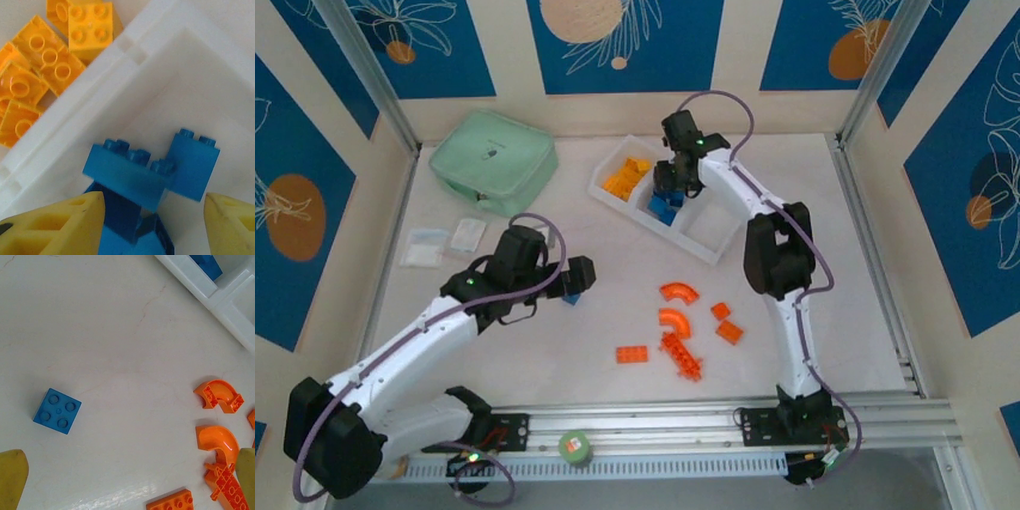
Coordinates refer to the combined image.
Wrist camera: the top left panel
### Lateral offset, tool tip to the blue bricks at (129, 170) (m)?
The side-to-side move that centers the gripper on the blue bricks at (129, 170) is 0.014 metres to the left.

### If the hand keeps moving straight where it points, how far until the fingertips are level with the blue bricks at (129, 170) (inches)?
The blue bricks at (129, 170) lies ahead of the gripper tips, along the gripper axis, by 1.0 inches.

